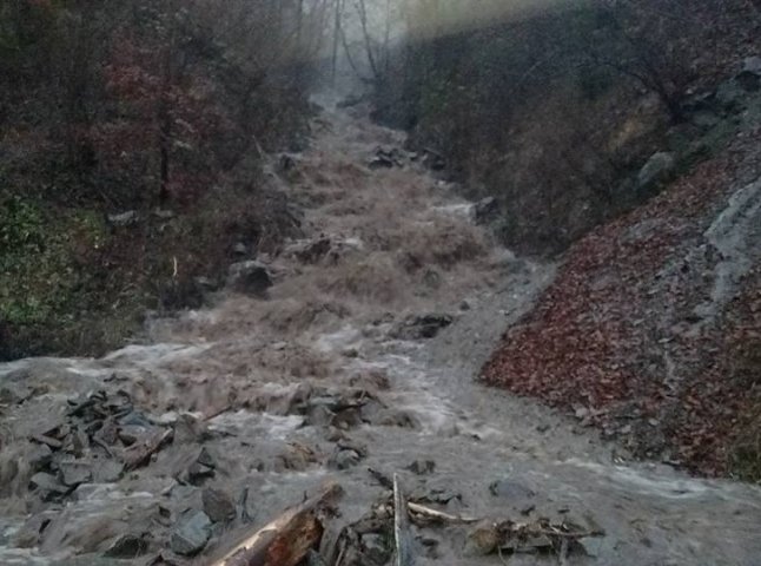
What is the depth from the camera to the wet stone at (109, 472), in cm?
860.2
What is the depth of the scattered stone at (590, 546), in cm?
665.6
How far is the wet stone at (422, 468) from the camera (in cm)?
854.7
